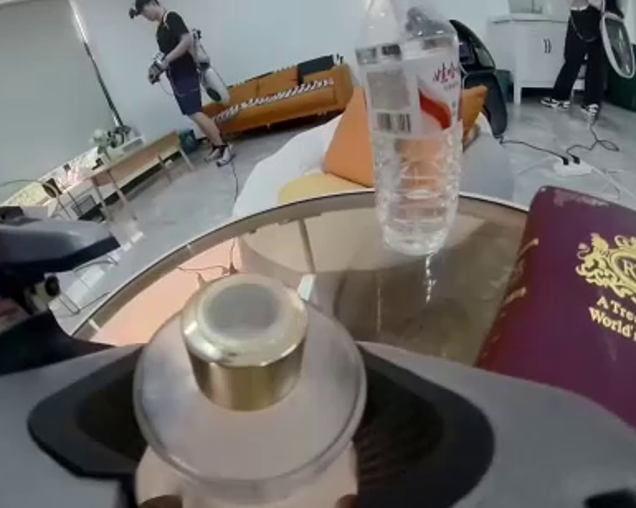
Input: Tell me the depth offset from the point at 379,37 to the point at 270,159.
Output: ~1.0 m
Input: Let me check the distance from the point at 118,28 to the point at 303,190.
Output: ~3.6 m
Input: Quick one: how much further out is the point at 118,28 than the point at 303,190?
Output: ~0.8 m
Input: How far back from the lens is the point at 111,182?
Output: ~1.4 m
Input: how far the point at 111,182 from the point at 213,104
Output: ~1.9 m
Input: Now find how far the point at 379,37 is from the point at 94,124.
Output: ~3.5 m
